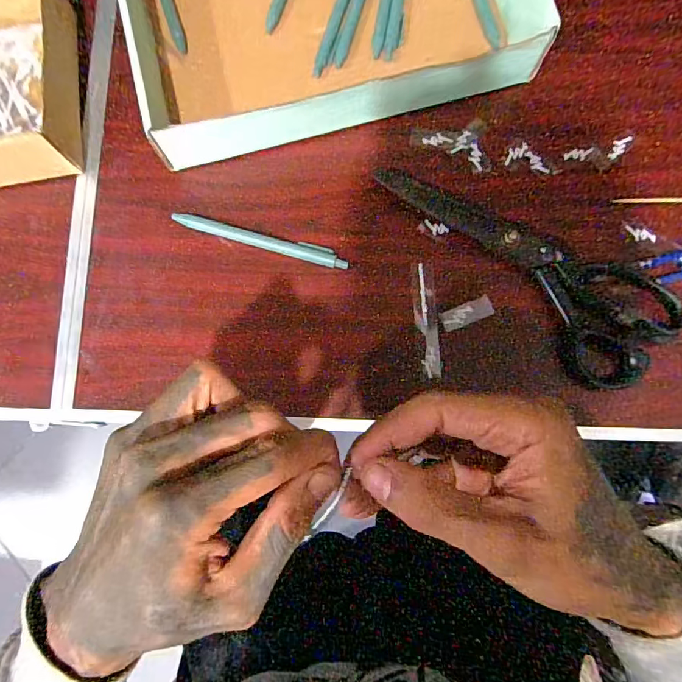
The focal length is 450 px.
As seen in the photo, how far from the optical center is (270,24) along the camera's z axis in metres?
0.385

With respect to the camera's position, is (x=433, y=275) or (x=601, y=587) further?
(x=433, y=275)

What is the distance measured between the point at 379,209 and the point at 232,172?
4.83 inches

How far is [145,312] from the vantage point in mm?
346

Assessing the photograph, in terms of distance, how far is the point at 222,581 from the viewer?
172 millimetres

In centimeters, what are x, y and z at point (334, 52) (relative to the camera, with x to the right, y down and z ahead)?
(-0.7, -23.9, 37.8)

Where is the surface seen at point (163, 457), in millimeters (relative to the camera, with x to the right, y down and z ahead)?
(-71, 46, 171)

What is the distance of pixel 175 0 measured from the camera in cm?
38.5

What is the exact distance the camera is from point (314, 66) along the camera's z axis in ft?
1.231

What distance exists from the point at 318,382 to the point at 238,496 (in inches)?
6.84

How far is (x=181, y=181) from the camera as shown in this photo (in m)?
0.359

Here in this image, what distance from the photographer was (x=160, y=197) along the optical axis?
1.176 ft

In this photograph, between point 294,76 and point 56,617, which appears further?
point 294,76

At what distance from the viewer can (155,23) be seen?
38.0 cm

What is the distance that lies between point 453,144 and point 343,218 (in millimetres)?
109

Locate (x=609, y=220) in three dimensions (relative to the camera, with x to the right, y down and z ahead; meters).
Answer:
(0.204, -0.092, 0.362)

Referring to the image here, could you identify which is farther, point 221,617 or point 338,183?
point 338,183

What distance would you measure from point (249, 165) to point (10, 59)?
0.773ft

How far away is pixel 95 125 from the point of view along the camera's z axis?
0.366 m

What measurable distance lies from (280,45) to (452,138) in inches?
6.49

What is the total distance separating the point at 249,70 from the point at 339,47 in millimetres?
77
